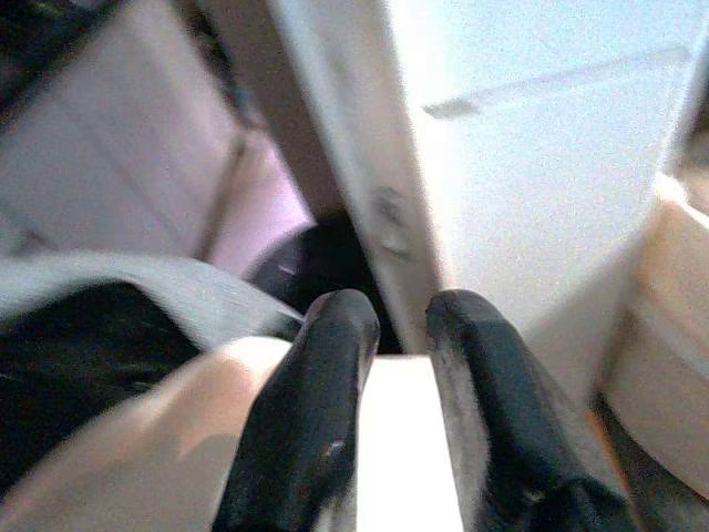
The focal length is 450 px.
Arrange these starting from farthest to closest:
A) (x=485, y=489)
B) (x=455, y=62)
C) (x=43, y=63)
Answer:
(x=43, y=63) → (x=455, y=62) → (x=485, y=489)

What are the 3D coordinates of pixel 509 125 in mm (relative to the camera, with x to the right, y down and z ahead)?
(75, -70, 226)

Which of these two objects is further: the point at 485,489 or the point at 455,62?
the point at 455,62

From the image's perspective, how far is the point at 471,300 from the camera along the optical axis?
90 mm

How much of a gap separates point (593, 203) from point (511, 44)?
0.122m

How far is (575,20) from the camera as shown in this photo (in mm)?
189

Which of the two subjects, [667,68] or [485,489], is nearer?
[485,489]

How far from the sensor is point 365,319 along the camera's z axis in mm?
87

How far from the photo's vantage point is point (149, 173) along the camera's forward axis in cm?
92.0

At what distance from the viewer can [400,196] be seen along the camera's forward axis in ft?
0.868

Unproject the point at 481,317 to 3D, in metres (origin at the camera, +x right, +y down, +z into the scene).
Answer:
(0.022, 0.009, 0.081)

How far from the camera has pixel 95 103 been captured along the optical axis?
0.858 metres

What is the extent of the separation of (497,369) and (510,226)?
22.9 centimetres

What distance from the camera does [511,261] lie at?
0.304m

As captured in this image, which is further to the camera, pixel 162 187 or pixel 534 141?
pixel 162 187

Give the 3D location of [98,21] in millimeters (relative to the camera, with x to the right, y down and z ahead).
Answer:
(-510, -477, 879)

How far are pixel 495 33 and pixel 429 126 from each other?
0.048 metres

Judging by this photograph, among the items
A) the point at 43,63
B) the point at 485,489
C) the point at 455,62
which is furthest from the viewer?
the point at 43,63

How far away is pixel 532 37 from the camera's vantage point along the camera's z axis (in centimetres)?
19.3

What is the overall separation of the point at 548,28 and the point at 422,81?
57 millimetres

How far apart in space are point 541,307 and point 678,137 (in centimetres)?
15.3

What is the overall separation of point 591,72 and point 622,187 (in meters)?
0.085

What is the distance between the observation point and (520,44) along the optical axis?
0.195 metres
